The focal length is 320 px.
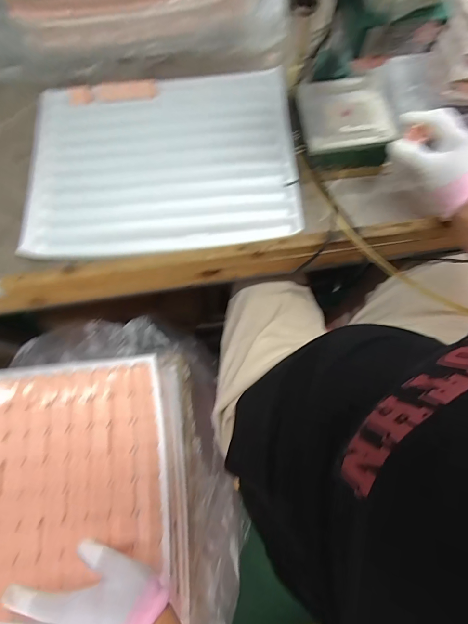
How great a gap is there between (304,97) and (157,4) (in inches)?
10.95

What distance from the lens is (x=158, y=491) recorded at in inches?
16.60

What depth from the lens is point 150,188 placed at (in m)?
0.481

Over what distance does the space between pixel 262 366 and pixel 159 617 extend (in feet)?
0.929

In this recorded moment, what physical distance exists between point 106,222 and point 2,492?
393mm

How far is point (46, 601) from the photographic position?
0.294 metres

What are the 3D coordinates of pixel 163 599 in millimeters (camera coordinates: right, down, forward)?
(-73, 299, 330)

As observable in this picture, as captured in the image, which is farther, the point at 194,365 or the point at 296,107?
the point at 194,365

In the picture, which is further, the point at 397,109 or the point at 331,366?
the point at 397,109

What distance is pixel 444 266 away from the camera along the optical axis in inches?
20.85

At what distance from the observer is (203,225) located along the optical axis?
45.6 cm

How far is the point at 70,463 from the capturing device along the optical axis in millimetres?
424

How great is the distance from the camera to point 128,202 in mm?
476

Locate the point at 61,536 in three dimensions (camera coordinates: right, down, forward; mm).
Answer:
(-217, 282, 398)

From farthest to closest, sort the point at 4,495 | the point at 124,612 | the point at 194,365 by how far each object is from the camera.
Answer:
the point at 194,365 > the point at 4,495 > the point at 124,612

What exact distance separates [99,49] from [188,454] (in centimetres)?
72.6

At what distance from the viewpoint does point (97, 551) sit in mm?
329

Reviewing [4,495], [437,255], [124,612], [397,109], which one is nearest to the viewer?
[124,612]

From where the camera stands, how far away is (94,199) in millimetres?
480

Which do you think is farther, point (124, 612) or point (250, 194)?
point (250, 194)

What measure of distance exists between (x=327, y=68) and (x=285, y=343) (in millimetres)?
432

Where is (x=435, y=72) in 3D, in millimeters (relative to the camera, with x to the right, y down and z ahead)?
(323, -384, 509)

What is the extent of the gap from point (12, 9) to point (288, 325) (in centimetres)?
64.4
